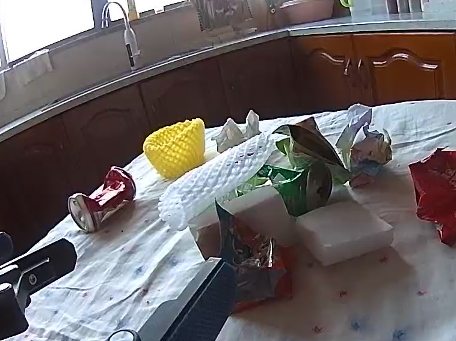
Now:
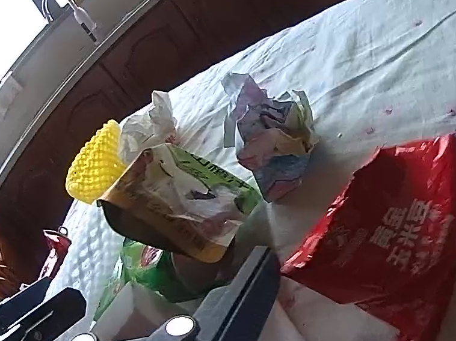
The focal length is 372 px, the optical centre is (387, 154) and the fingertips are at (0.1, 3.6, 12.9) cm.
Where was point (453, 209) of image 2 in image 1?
out of view
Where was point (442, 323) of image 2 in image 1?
out of view
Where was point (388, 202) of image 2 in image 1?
[447, 166]
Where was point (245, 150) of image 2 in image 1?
[357, 144]
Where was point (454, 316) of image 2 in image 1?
out of view
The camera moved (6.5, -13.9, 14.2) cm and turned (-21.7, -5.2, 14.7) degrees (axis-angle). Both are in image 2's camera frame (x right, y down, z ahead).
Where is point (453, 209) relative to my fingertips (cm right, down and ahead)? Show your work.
In image 1: out of view, so can't triangulate
Depth by eye ≈ 13.1 cm
Right of the camera = (x - centre x) × depth / focal length = (453 - 387) × 13.1 / 372 = 2.3 cm
Down from the camera = (y - centre y) × depth / focal length = (209 - 154) × 13.1 / 372 = 1.9 cm
From the fingertips = (right, down, depth) - fingertips = (2.3, 1.9, 13.1) - (0.1, 3.6, 12.9) = (2.2, -1.7, 0.2) cm
Between the fingers? maybe
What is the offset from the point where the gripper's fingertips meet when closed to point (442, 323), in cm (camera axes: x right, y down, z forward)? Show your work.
In image 1: out of view, so can't triangulate
Depth by eye ≈ 14.1 cm
Right of the camera ≈ 2.3 cm
Down from the camera ≈ 7.0 cm
From the fingertips = (right, down, depth) - fingertips = (2.3, 7.0, 14.1) - (0.1, 3.6, 12.9) = (2.2, 3.4, 1.2) cm
Between the fingers? no
